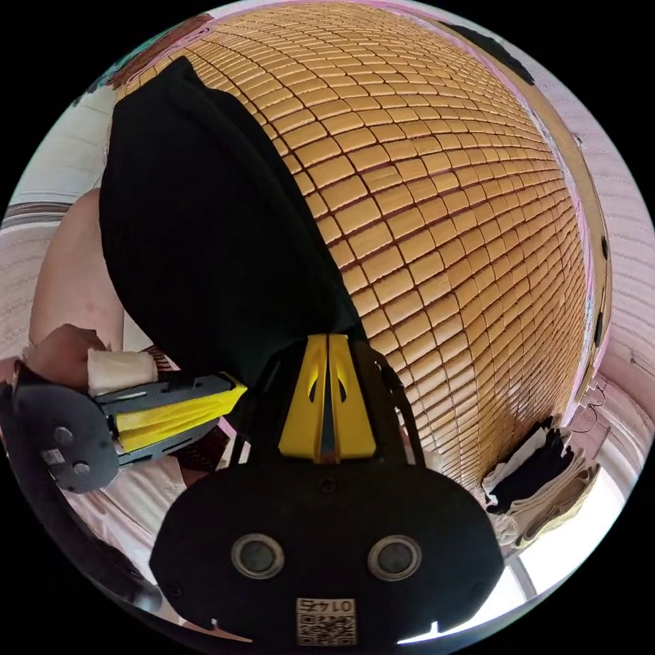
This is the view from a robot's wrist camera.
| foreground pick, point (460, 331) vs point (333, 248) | point (333, 248) |
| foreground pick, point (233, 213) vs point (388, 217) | point (233, 213) |
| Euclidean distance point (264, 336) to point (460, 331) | 22.8 cm |
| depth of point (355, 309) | 18.2 cm |
